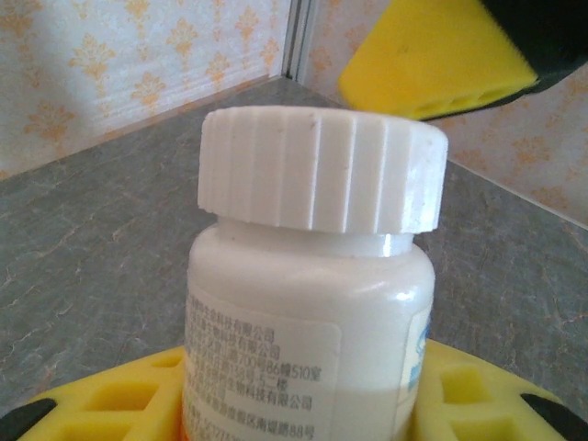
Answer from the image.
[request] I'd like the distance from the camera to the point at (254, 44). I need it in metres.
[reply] roughly 0.661 m
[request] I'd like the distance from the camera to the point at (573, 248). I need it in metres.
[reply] roughly 0.487 m
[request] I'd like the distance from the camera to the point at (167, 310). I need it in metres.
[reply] roughly 0.327 m
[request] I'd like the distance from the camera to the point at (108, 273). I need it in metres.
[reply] roughly 0.343 m
